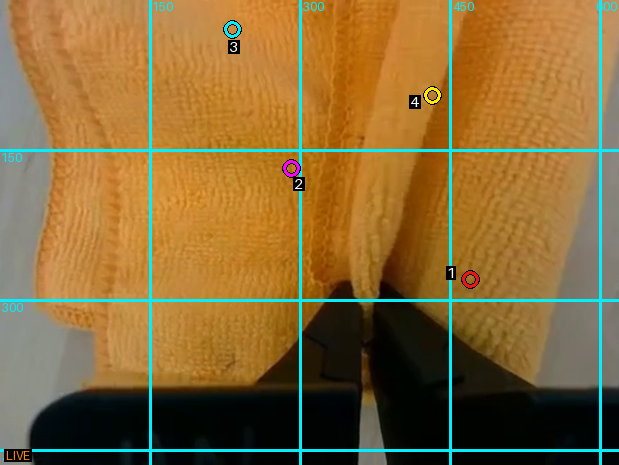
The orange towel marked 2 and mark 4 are 3.7 centimeters apart.
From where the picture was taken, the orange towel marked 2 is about 10.4 centimeters away.
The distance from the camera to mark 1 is 8.9 centimeters.
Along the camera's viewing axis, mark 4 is 9.1 centimeters out.
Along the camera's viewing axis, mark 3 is 10.5 centimeters out.
